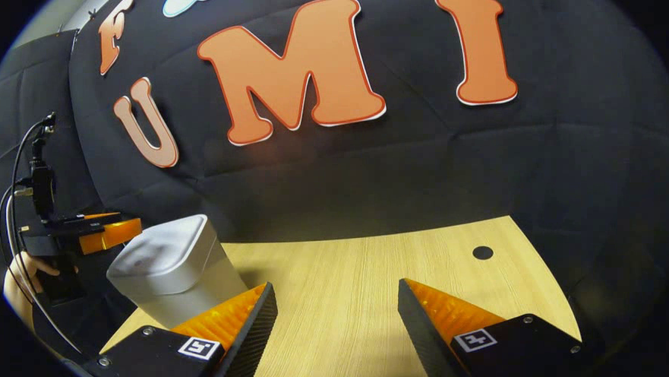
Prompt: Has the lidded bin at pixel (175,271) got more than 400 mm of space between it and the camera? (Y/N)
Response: N

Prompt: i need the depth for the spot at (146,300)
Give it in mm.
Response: The spot at (146,300) sits about 259 mm away.

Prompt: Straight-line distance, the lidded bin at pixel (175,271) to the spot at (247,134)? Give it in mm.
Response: Roughly 329 mm in a straight line.

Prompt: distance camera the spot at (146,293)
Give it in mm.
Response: Roughly 252 mm.

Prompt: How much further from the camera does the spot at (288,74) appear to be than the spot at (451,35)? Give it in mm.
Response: Close to 89 mm.

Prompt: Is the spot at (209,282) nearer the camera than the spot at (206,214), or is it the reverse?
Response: The spot at (209,282) is nearer the lens.

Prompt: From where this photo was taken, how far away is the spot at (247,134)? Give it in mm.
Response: 472 mm.

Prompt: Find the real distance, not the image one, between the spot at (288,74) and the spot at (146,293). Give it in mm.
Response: About 459 mm, straight-line.

